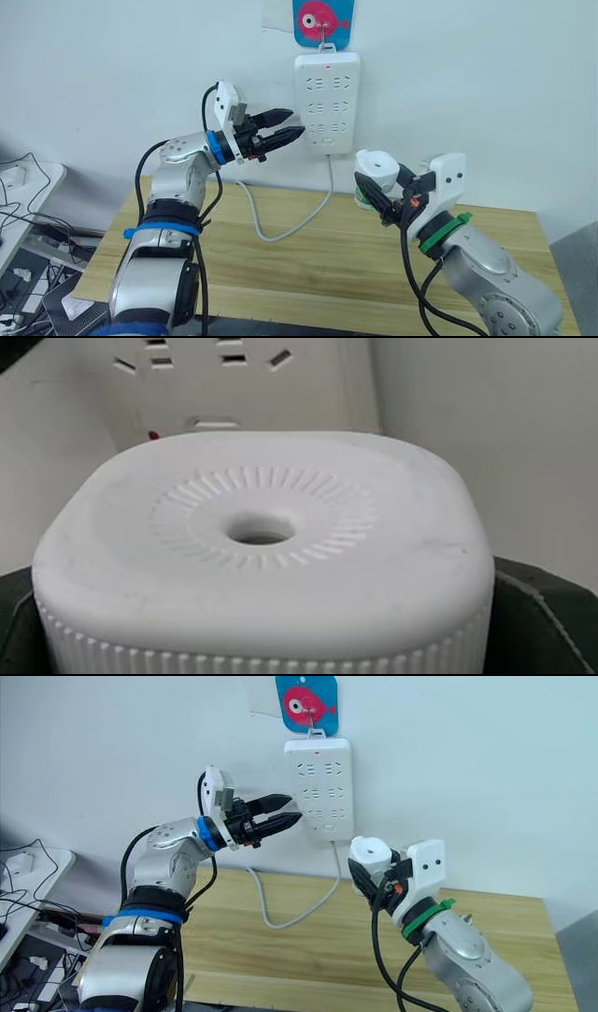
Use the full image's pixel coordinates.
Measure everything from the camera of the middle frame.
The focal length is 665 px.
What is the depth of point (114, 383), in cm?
20.1
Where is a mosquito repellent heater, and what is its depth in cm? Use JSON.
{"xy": [260, 608], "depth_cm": 6.9}
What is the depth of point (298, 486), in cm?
9.8
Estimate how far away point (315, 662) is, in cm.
6.7
